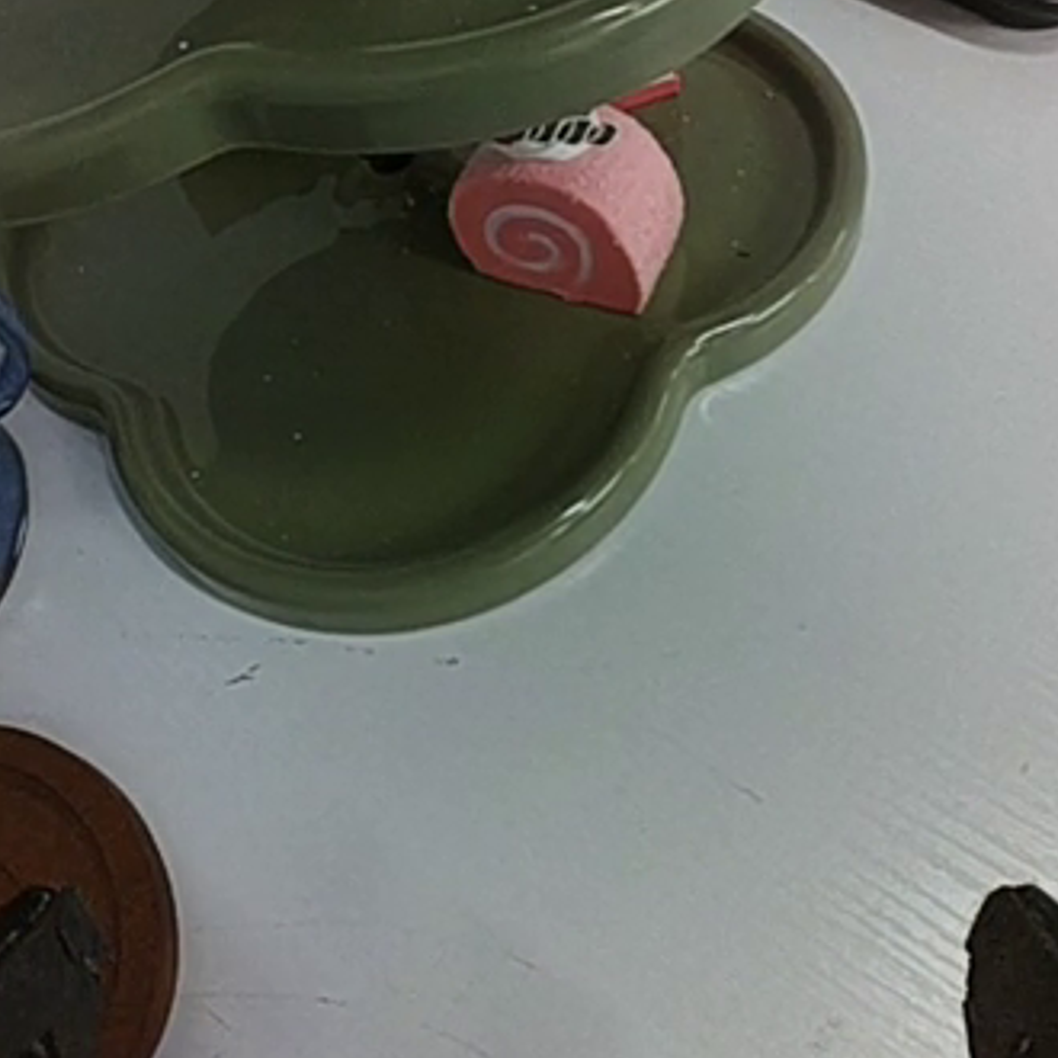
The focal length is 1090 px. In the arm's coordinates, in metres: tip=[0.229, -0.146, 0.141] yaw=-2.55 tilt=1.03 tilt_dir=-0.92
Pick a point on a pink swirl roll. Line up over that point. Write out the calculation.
Pink swirl roll: pixel (565, 209)
Spot straight below the gripper: (610, 1001)
Gap right in the picture ≈ -0.004 m
Gap up in the picture ≈ 0.187 m
Picture right, in the arm's axes = (cos(yaw), sin(yaw)) = (cos(-2.55), sin(-2.55)) = (-0.830, -0.558)
Picture up, in the arm's axes = (-sin(yaw), cos(yaw)) = (0.558, -0.830)
Move = gap right × picture right + gap up × picture up = -0.004 × (-0.830, -0.558) + 0.187 × (0.558, -0.830) = (0.108, -0.153) m
Target = tip + move = (0.229, -0.146) + (0.108, -0.153) = (0.337, -0.299) m
Length of the move = √(0.108² + (-0.153)²) = 0.187 m
Lined up to begin with (within 0.02 m)? 0.187 ≥ 0.02, so no
